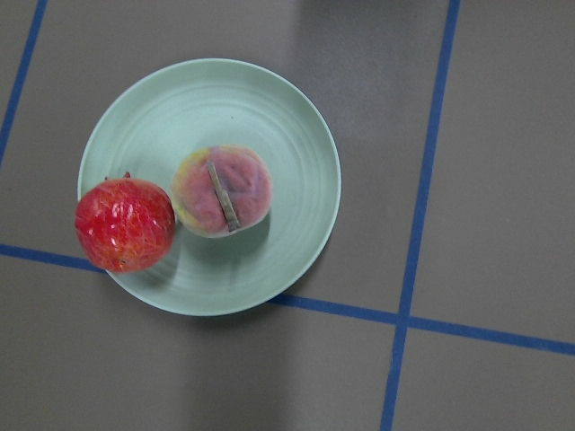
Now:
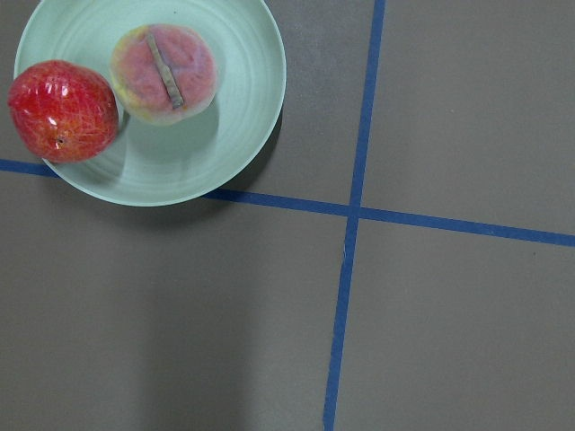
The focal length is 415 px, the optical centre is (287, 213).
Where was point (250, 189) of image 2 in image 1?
[298, 294]
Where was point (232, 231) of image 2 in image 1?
[280, 335]
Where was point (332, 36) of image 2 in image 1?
[385, 140]
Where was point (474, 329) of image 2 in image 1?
out of view
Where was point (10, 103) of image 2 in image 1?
[77, 226]
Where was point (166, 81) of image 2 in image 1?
[224, 206]
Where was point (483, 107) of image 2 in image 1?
[540, 217]
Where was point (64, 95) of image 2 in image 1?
[129, 220]
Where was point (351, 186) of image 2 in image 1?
[400, 294]
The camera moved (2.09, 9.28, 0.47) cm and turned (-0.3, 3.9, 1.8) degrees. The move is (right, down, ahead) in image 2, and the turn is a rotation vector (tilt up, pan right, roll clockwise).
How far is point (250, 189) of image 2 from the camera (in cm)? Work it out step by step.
Match in image 1: (298, 294)
Lens distortion: small
With the camera's turn undone = (298, 294) rotated by (0.3, -3.9, -1.8) degrees = (272, 292)
Parallax in y = 292 − 189 = 103 px
Pixels from centre = 292 − 213 = 79 px
Depth = (focal length × move down − pixels from centre × move ahead) / parallax = (415 × 9.28 − 79 × 0.47) / 103 = (3851.2 − 37.13) / 103 = 3814.07 / 103 = 37.0 cm
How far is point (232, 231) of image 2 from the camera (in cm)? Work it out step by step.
Match in image 1: (280, 335)
Lens distortion: small
With the camera's turn undone = (280, 335) rotated by (0.3, -3.9, -1.8) degrees = (256, 334)
Parallax in y = 334 − 231 = 103 px
Pixels from centre = 334 − 213 = 121 px
Depth = (focal length × move down − pixels from centre × move ahead) / parallax = (415 × 9.28 − 121 × 0.47) / 103 = (3851.2 − 56.87) / 103 = 3794.33 / 103 = 36.8 cm
